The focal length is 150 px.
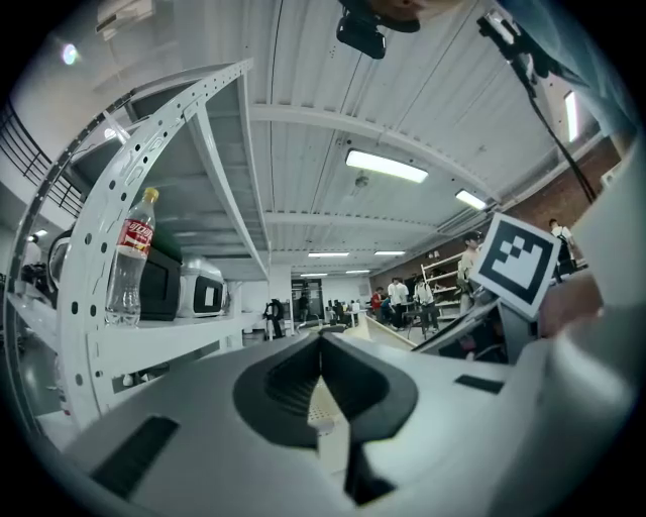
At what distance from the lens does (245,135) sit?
57.1cm

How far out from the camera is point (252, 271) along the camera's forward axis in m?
1.331

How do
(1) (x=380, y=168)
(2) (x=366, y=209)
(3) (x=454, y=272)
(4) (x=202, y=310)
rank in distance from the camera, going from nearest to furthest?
(4) (x=202, y=310) < (1) (x=380, y=168) < (2) (x=366, y=209) < (3) (x=454, y=272)

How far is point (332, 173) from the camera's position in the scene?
2.072m

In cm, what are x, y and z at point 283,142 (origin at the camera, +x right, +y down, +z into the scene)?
(-45.8, -139.4, 153.8)

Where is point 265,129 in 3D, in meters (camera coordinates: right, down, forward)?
(-0.615, -1.439, 1.336)

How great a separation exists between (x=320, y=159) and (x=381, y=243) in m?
3.672

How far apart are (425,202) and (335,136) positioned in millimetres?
2469

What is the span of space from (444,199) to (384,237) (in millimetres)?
1980

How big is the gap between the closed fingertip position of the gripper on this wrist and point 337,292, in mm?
5349

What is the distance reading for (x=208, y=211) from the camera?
0.523 m

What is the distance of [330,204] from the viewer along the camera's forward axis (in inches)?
110.09

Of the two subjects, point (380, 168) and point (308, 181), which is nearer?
point (380, 168)

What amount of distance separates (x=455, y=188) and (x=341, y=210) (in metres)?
2.447

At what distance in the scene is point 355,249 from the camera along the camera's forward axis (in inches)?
198.38

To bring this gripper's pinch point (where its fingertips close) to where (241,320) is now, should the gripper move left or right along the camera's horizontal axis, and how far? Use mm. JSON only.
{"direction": "left", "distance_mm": 326}

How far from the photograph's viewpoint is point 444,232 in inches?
149.83

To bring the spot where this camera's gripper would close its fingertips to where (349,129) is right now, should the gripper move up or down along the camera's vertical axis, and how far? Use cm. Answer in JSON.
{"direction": "up", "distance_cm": 136.7}

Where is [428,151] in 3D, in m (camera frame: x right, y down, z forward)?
(1.378, -1.383, 1.483)

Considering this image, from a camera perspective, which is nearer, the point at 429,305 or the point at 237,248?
the point at 237,248

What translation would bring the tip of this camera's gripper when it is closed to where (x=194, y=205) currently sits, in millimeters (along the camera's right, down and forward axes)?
(-494, -259, 356)

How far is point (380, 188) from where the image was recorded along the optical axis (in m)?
2.439

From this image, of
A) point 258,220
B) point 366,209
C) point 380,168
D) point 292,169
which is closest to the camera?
point 258,220

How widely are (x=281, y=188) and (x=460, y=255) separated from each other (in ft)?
15.602

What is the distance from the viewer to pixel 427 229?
12.324 feet

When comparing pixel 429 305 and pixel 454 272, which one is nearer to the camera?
pixel 429 305

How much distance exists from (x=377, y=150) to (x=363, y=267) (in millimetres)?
3986
